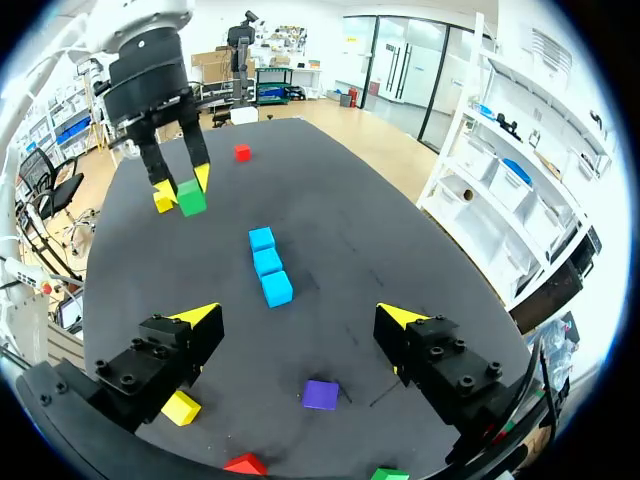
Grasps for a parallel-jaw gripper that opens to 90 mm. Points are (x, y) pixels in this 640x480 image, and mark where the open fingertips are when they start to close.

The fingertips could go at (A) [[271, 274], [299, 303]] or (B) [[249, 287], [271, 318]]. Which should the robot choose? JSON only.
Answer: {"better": "A", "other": "slips"}

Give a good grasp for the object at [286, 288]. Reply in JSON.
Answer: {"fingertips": [[256, 299], [296, 286]]}

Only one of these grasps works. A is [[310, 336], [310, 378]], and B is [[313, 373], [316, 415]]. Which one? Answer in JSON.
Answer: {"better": "B", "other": "finger_hits_object"}

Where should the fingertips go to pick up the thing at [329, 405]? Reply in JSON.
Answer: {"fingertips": [[292, 390], [341, 397]]}

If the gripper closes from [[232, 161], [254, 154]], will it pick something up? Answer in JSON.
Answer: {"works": true}

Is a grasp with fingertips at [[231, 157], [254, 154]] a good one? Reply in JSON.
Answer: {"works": true}

